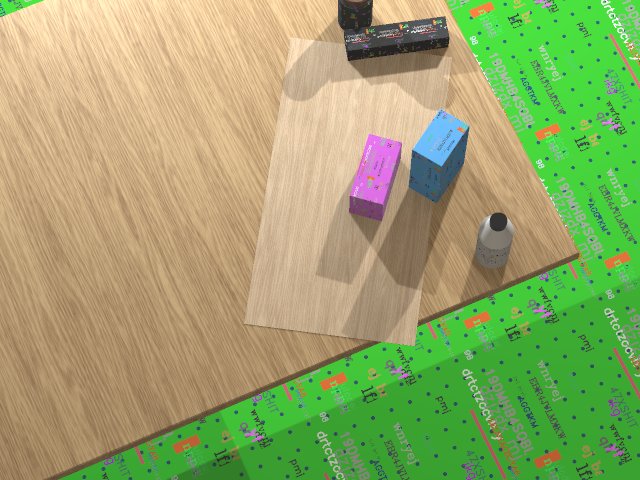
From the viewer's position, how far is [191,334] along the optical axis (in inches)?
137.51

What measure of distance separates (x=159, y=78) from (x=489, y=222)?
0.690 meters

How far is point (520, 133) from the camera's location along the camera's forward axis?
451.7 cm

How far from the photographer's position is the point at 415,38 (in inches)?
144.25

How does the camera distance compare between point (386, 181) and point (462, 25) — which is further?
point (462, 25)

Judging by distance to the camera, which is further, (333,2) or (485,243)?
(333,2)

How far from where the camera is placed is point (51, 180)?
3.604m

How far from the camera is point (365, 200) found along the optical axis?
3506mm

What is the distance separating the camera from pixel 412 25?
3674 mm

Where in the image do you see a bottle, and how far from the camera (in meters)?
(494,240), 3.436 meters

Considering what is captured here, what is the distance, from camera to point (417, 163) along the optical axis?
11.430 ft

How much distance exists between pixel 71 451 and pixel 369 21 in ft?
3.136

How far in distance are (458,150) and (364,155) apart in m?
0.168

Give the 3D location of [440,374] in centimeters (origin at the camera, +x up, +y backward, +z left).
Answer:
(-28.7, -430.3, -25.7)

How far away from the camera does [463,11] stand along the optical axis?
4.635 meters

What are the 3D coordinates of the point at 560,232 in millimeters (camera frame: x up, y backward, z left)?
(13, -3563, -425)

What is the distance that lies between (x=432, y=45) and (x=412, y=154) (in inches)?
12.10

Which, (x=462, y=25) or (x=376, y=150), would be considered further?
(x=462, y=25)
